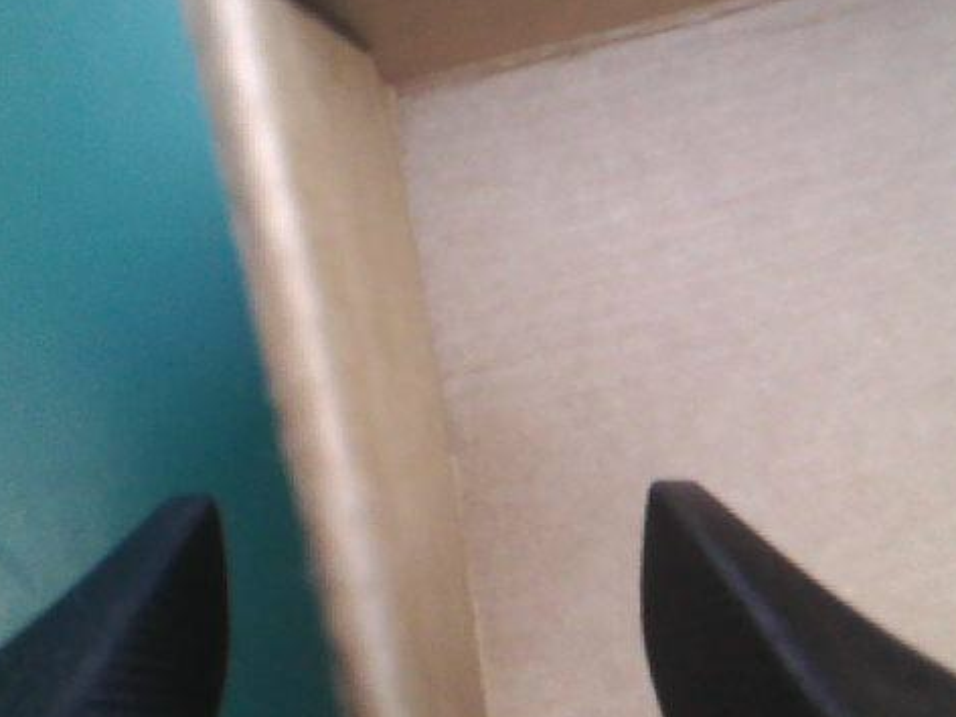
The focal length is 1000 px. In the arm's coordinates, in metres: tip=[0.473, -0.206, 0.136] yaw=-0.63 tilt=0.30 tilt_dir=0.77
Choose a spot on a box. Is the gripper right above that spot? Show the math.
Box: pixel (641, 173)
Where the gripper would land: (416, 455)
Gap right in the picture ≈ 0.039 m
Gap up in the picture ≈ 0.048 m
Picture right, in the arm's axes = (cos(yaw), sin(yaw)) = (cos(-0.63), sin(-0.63)) = (0.808, -0.589)
Picture up, in the arm's axes = (-sin(yaw), cos(yaw)) = (0.589, 0.808)
Move = gap right × picture right + gap up × picture up = 0.039 × (0.808, -0.589) + 0.048 × (0.589, 0.808) = (0.060, 0.016) m
Goal = tip + move = (0.473, -0.206) + (0.060, 0.016) = (0.533, -0.190) m
Distance to move = √(0.060² + 0.016²) = 0.062 m
Lined up (within 0.02 m)? 0.062 ≥ 0.02, so no
